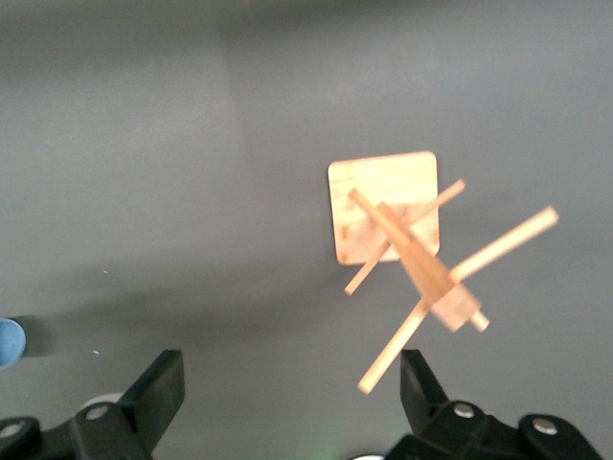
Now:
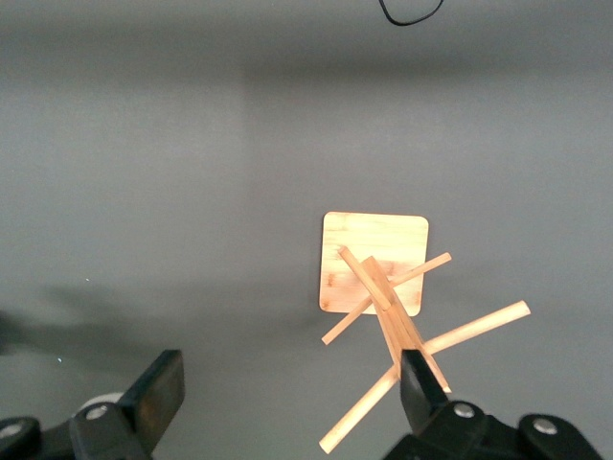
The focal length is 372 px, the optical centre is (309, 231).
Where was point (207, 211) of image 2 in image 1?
[209, 183]
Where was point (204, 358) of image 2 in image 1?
[233, 329]
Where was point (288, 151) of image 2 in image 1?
[280, 107]
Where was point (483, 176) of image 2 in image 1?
[486, 98]
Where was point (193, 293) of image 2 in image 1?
[211, 268]
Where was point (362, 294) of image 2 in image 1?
[378, 241]
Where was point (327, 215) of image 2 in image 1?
[330, 166]
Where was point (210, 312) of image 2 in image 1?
[230, 284]
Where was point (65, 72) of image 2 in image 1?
[36, 63]
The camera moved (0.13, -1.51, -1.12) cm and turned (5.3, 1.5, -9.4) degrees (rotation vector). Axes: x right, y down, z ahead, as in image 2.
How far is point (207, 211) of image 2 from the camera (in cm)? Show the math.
Match in image 1: (209, 183)
Lens distortion: small
Corrected for the turn = (209, 183) rotated by (-5.3, -1.5, 9.4) degrees = (206, 201)
Shift in y = 201 - 211 = -10 px
Pixels from centre = 201 - 231 = -30 px
Depth = (focal length × move down - pixels from centre × move ahead) / shift = (372 × (-1.51) - (-30) × (-1.12)) / (-10) = (-561.72 - 33.6) / (-10) = -595.32 / (-10) = 59.5 cm
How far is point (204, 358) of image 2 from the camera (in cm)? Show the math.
Match in image 1: (233, 329)
Lens distortion: small
Corrected for the turn = (233, 329) rotated by (-5.3, -1.5, 9.4) degrees = (202, 352)
Shift in y = 352 - 358 = -6 px, too small to triangulate
Depth by eye ≈ 62.8 cm
